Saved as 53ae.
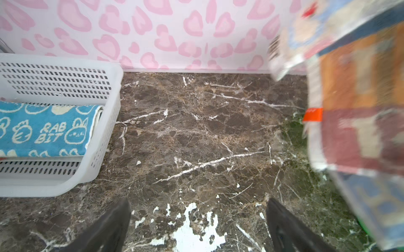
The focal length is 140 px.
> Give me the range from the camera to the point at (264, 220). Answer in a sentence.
The camera is separated from the point at (264, 220) by 29.0 centimeters.
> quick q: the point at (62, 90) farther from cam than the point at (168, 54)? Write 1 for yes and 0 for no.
0
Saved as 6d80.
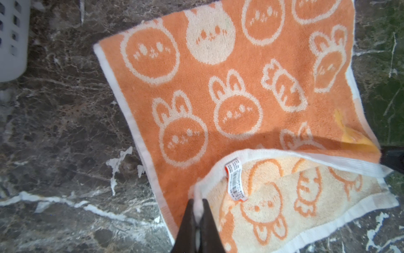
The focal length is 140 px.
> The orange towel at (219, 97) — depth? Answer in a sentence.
From the viewpoint of this photo, the orange towel at (219, 97) is 13.9 centimeters away.
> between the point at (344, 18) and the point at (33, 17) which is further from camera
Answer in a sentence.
Of the point at (344, 18) and the point at (33, 17), the more remote from the camera is the point at (344, 18).
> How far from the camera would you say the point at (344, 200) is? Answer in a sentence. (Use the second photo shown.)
The distance between the lens and the point at (344, 200) is 15.8 centimeters.
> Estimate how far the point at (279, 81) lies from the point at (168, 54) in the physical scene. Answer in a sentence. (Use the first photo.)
distance from the point at (168, 54) to the point at (279, 81) is roughly 39.3 centimeters
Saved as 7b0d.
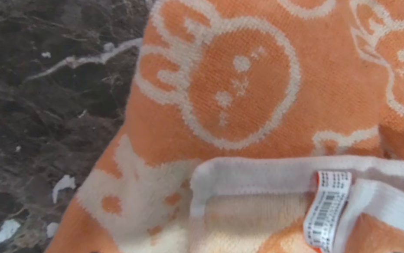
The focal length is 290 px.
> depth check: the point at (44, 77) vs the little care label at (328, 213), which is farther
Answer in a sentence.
Between the point at (44, 77) and the little care label at (328, 213), the more distant from the lens is the point at (44, 77).
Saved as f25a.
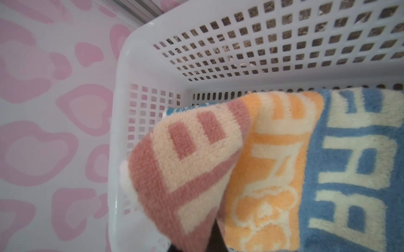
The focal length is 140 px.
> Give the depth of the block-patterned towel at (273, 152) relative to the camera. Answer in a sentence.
The depth of the block-patterned towel at (273, 152) is 9.5 centimeters.
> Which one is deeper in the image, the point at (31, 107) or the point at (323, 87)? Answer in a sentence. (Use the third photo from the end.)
Of the point at (323, 87) and the point at (31, 107), the more distant from the viewpoint is the point at (323, 87).
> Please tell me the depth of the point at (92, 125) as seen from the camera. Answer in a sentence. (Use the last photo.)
The distance from the camera to the point at (92, 125) comes out to 21.2 centimeters.
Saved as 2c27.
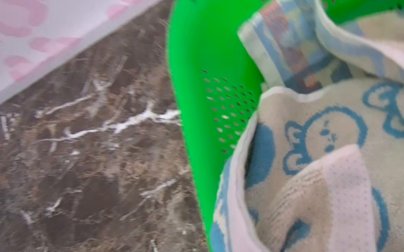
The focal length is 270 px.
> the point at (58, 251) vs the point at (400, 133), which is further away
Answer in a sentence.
Checking the point at (58, 251) against the point at (400, 133), the farther from the camera turns out to be the point at (58, 251).
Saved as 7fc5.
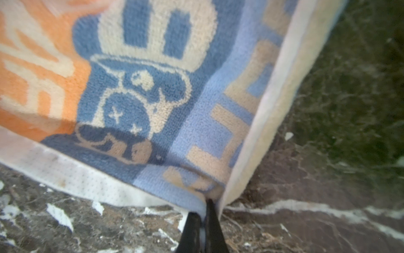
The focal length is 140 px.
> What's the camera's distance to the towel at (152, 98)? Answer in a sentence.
The distance between the lens and the towel at (152, 98) is 8.0 centimeters.
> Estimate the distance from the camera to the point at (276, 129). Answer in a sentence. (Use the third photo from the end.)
The picture puts the point at (276, 129) at a depth of 9.1 centimeters.
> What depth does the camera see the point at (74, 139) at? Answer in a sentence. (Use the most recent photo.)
The z-distance from the camera to the point at (74, 139) is 8.8 centimeters.
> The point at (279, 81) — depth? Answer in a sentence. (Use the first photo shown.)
The point at (279, 81) lies at roughly 49.5 centimeters from the camera.
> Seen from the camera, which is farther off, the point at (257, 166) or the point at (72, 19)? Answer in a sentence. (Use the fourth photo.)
Between the point at (257, 166) and the point at (72, 19), the one lying at greater depth is the point at (72, 19).
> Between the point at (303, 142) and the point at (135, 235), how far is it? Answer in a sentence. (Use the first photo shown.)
The distance separating the point at (135, 235) and the point at (303, 142) is roughly 44.8 centimeters.
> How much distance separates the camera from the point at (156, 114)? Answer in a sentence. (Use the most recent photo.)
The camera sees the point at (156, 114) at a depth of 8.2 centimeters.
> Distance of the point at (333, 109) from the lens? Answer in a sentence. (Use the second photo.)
Looking through the camera, the point at (333, 109) is about 15.8 centimeters away.
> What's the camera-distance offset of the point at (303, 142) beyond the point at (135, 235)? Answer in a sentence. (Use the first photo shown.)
The front-to-back separation from the point at (135, 235) back to the point at (303, 142) is 12.1 centimeters.
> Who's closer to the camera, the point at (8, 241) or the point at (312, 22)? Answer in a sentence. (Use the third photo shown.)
When the point at (8, 241) and the point at (312, 22) are compared by distance to the camera, the closer is the point at (312, 22).
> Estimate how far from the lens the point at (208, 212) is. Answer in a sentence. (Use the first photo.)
The distance between the lens and the point at (208, 212) is 28.9 centimeters.
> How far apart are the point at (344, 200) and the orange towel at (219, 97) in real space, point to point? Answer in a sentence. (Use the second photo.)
The point at (344, 200) and the orange towel at (219, 97) sit about 17.8 centimeters from each other.
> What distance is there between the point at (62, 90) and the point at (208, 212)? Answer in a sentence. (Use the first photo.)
The estimated distance from the point at (208, 212) to the point at (62, 90) is 45.7 centimeters.
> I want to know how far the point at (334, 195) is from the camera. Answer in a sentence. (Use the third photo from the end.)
Judging by eye, the point at (334, 195) is 10.9 centimeters from the camera.
